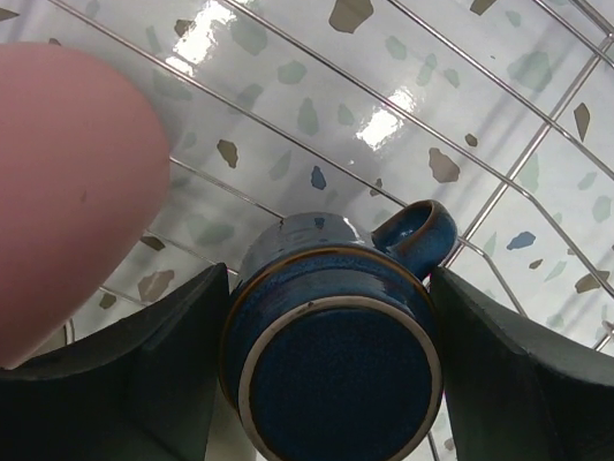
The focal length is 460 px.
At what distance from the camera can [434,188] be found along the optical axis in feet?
0.701

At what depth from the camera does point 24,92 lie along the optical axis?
0.107m

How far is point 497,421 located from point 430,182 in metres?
0.145

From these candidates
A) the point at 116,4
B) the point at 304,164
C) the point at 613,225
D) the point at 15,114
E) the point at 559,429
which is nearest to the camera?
the point at 559,429

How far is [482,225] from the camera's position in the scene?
0.224 meters

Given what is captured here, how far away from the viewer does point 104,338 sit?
93 millimetres

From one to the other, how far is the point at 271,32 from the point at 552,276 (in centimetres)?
19.1

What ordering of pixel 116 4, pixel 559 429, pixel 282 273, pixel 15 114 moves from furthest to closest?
pixel 116 4 → pixel 282 273 → pixel 15 114 → pixel 559 429

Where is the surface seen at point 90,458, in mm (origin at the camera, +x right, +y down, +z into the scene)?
(-32, 34, 70)

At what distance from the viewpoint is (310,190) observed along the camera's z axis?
207 millimetres

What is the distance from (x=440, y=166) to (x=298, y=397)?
137 millimetres

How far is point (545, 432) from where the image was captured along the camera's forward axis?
6.2cm

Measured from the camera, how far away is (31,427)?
0.057 metres

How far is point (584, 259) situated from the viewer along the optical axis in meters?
0.238

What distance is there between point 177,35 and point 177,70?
0.013 metres

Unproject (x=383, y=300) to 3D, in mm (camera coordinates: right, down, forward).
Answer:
(18, 17, 109)

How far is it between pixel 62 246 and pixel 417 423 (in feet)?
0.310

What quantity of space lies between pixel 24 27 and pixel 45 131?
9.8 cm

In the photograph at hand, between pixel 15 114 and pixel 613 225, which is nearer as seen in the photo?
pixel 15 114

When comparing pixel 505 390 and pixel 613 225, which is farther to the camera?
pixel 613 225

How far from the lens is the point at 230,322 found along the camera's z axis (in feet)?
0.399

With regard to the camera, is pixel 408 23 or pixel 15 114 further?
pixel 408 23

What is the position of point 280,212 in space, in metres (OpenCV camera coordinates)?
(-0.012, -0.008, 0.210)
